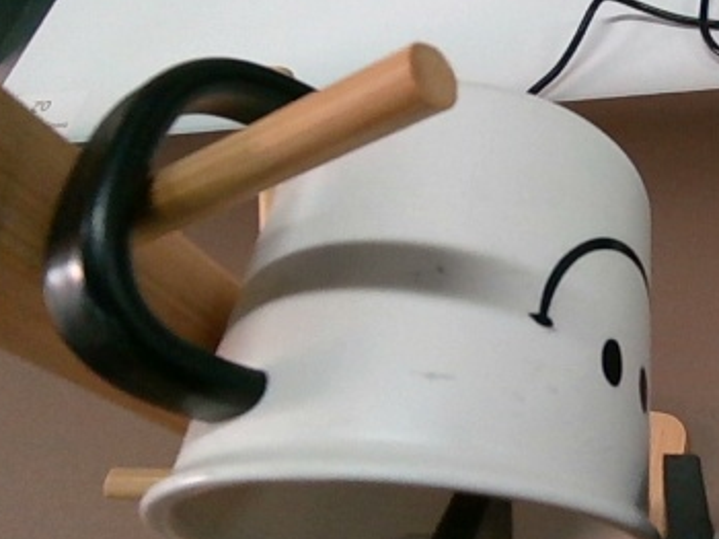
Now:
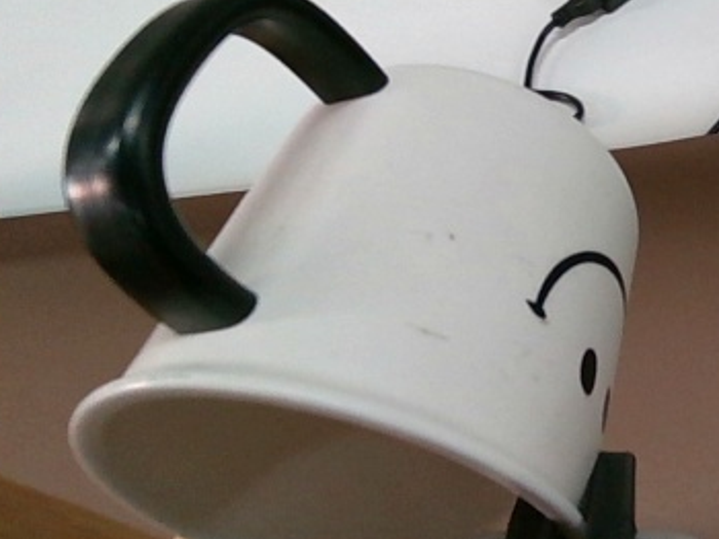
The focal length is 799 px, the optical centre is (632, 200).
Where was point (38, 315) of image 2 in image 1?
[222, 229]
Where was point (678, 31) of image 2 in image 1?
out of view
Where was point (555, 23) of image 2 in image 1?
out of view
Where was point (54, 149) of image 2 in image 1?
hidden
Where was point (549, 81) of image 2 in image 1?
out of view
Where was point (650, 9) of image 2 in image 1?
out of view
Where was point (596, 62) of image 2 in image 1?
out of view
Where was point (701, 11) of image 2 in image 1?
out of view
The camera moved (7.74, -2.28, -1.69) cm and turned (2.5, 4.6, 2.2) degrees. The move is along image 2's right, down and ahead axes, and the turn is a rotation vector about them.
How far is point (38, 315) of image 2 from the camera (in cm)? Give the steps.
Match in image 1: (222, 229)
Lens distortion: too large to triangulate
Depth by eye ≈ 51.6 cm
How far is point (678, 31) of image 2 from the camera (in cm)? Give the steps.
Match in image 1: out of view, so can't triangulate
Depth by eye ≈ 62.1 cm
